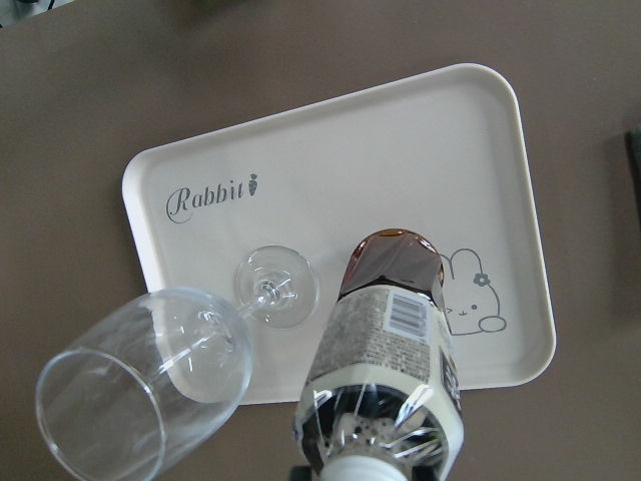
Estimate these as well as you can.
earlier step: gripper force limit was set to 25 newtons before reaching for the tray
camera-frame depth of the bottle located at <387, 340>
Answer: 15.8cm.
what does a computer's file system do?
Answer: it organises how files are stored, named and found on a drive.
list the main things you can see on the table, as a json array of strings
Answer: ["wine glass", "bottle", "tray"]
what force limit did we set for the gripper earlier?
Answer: the gripper force limit was set to 25 newtons.
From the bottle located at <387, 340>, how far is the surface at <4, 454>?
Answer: Roughly 53.3cm.
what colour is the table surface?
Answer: brown
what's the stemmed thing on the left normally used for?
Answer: drinking wine or other drinks
